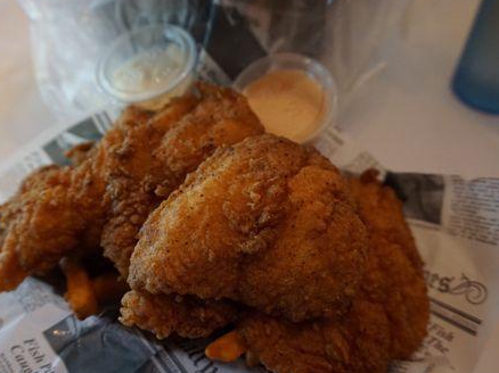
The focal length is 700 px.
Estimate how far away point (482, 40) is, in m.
0.42
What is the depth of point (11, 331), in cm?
33.8
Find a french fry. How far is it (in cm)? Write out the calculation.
Pixel: (79, 289)
Opposite edges: (66, 257), (88, 316)
Apparent span = sqrt((88 - 66)**2 + (316 - 257)**2) = 63 px
Real span ~ 3.0 cm
Distance = focal length * real span / apparent span = 700 * 3.0 / 63 = 33.3 cm
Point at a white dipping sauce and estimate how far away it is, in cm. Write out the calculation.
Pixel: (148, 71)
Opposite edges: (112, 84), (183, 57)
Apparent span = sqrt((183 - 112)**2 + (84 - 57)**2) = 76 px
Real span ~ 4.8 cm
Distance = focal length * real span / apparent span = 700 * 4.8 / 76 = 44.2 cm
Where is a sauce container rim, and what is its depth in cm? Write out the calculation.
Pixel: (128, 40)
Opposite edges: (98, 83), (194, 40)
Apparent span = sqrt((194 - 98)**2 + (83 - 40)**2) = 105 px
Real span ~ 6.7 cm
Distance = focal length * real span / apparent span = 700 * 6.7 / 105 = 44.7 cm
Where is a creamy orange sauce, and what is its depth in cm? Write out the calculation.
Pixel: (287, 102)
Opposite edges: (248, 84), (321, 118)
Apparent span = sqrt((321 - 248)**2 + (118 - 84)**2) = 81 px
Real span ~ 4.8 cm
Distance = focal length * real span / apparent span = 700 * 4.8 / 81 = 41.5 cm
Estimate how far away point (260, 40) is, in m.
0.44
